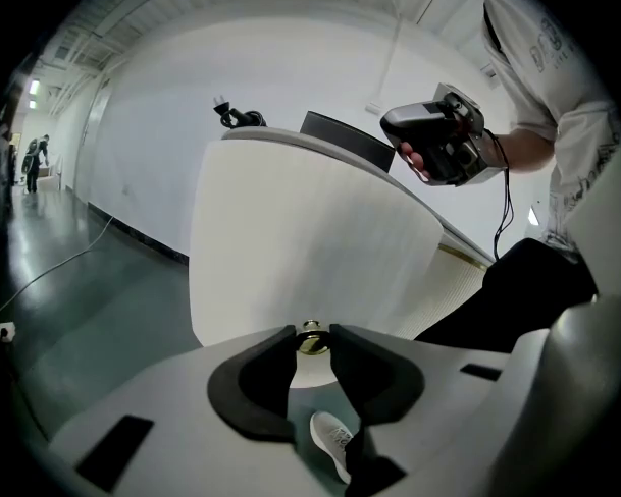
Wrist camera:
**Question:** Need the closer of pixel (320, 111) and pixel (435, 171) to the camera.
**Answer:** Pixel (435, 171)

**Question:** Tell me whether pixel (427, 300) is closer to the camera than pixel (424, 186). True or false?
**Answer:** True

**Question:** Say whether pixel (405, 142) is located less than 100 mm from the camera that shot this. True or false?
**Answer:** False

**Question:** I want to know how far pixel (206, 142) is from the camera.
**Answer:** 733 mm

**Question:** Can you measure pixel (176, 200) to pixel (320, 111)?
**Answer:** 1057 mm

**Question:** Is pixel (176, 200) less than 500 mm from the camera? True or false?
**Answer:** False

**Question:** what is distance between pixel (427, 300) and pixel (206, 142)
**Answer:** 1489 mm

